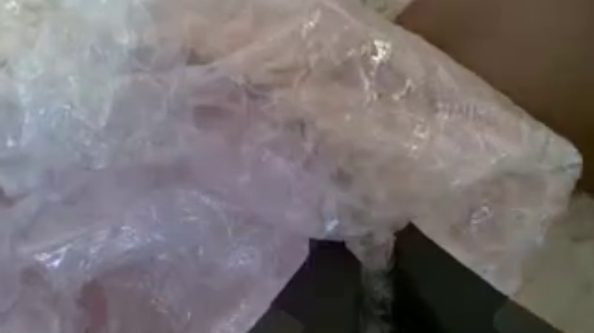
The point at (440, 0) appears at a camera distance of 30 centimeters.
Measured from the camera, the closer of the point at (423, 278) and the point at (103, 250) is the point at (423, 278).
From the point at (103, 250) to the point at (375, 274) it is 5 centimeters.
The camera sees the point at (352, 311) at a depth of 7 centimeters.
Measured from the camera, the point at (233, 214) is 11 centimeters away.
